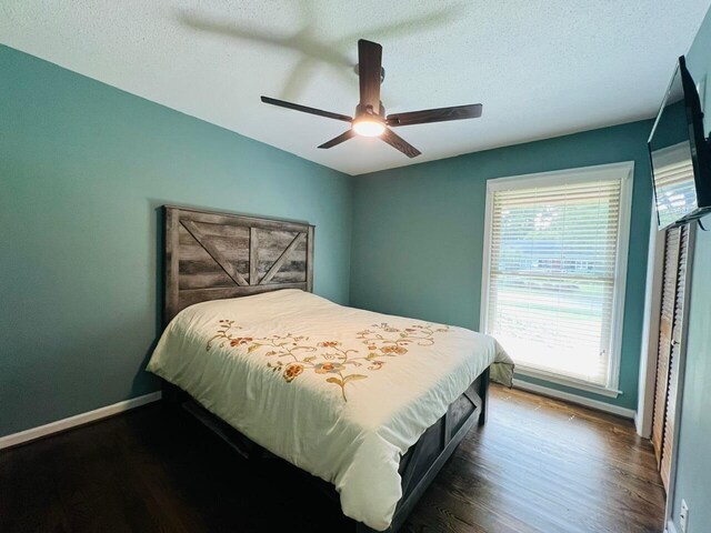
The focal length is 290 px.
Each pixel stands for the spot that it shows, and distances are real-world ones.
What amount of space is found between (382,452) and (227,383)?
1.10 m

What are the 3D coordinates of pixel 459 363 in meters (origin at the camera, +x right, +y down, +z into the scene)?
(0.64, 0.60, 1.78)

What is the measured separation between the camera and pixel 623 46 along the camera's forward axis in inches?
62.9

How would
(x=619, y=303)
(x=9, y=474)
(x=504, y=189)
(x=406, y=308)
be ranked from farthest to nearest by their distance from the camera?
(x=406, y=308)
(x=504, y=189)
(x=619, y=303)
(x=9, y=474)

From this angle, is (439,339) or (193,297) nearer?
(439,339)

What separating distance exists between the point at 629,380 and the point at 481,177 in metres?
2.31

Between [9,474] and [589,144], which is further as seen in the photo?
[589,144]

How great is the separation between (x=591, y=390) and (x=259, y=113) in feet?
12.7

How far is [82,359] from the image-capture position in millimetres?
2127

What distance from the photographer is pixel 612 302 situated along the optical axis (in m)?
2.52

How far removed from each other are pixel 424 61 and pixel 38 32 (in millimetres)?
2273

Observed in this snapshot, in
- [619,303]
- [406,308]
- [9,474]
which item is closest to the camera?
[9,474]

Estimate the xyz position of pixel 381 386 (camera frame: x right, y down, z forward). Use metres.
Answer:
(0.13, 0.58, 1.37)

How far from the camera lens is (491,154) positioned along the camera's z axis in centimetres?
313

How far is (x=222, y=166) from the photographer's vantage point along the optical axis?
112 inches

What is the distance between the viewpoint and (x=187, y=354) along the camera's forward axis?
83.7 inches

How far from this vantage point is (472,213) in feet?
10.7

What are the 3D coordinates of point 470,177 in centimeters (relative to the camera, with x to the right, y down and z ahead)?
(131, -102, 327)

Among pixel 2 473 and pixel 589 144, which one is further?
pixel 589 144

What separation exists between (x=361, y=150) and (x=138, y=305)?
8.73ft

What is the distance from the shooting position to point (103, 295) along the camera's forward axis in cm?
220

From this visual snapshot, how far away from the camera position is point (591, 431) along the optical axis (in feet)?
7.43

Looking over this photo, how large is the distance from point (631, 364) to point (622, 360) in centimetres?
6
